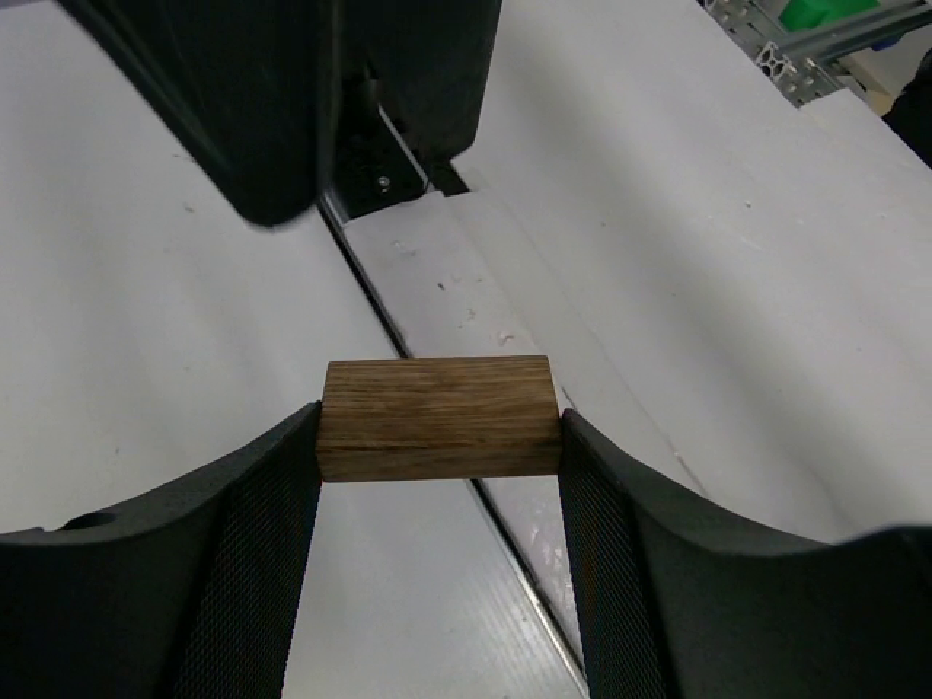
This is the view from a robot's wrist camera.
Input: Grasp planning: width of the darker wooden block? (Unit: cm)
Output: 3.1 centimeters
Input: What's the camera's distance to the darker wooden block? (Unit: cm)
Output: 14.1 centimeters
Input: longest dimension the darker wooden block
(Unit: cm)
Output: 5.9 centimeters
